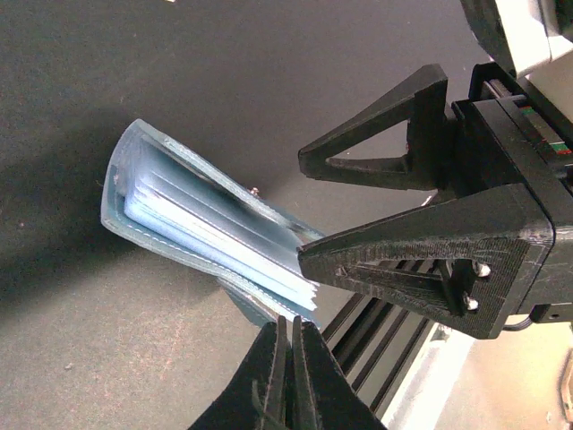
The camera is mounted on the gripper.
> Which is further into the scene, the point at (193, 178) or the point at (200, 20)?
The point at (200, 20).
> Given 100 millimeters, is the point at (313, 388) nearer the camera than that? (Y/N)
Y.
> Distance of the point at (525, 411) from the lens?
502 millimeters.
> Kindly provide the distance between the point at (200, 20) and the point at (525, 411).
633 millimeters.
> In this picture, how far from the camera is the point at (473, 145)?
143 millimeters.
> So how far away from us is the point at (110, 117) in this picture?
163 millimeters.
